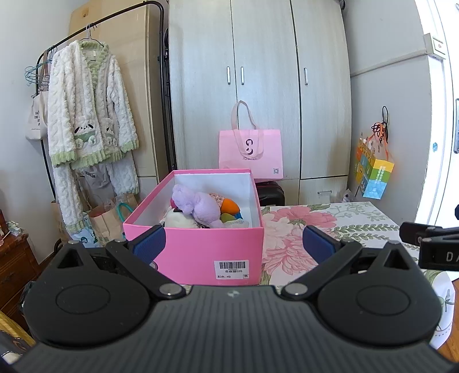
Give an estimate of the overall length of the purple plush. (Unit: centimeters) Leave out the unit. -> 9.5
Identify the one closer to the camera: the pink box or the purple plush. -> pink box
